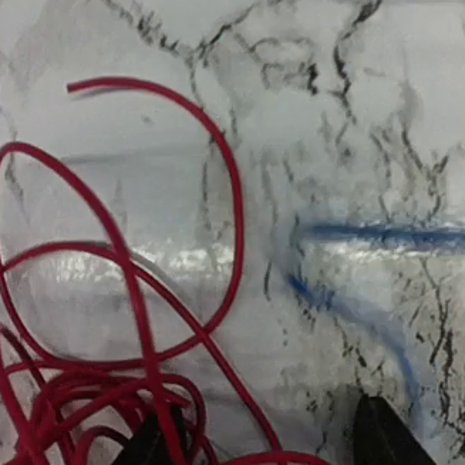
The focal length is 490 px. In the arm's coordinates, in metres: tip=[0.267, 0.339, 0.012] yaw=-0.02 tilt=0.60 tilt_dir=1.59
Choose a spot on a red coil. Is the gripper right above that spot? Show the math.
Red coil: pixel (121, 386)
Where the gripper would land: (271, 422)
Error right in the picture ≈ -0.031 m
Error up in the picture ≈ 0.007 m
Picture right, in the arm's axes = (cos(yaw), sin(yaw)) = (cos(-0.02), sin(-0.02)) = (1.000, -0.020)
Picture up, in the arm's axes = (-sin(yaw), cos(yaw)) = (0.020, 1.000)
Move = error right × picture right + error up × picture up = -0.031 × (1.000, -0.020) + 0.007 × (0.020, 1.000) = (-0.031, 0.008) m
Target = tip + move = (0.267, 0.339) + (-0.031, 0.008) = (0.236, 0.347) m
Length of the move = √((-0.031)² + 0.008²) = 0.032 m
Lined up (within 0.02 m)? 0.032 ≥ 0.02, so no
